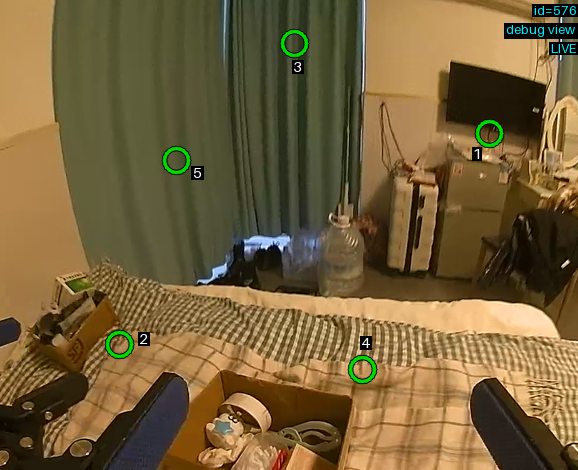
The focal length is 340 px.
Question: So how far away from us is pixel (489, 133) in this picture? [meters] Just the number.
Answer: 1.99

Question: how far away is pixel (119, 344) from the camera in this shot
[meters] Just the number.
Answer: 0.71

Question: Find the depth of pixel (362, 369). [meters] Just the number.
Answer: 0.57

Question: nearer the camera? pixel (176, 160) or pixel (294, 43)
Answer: pixel (176, 160)

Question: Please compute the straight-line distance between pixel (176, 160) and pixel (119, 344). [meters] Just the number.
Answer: 1.21

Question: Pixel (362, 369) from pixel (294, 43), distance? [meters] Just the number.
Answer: 2.24

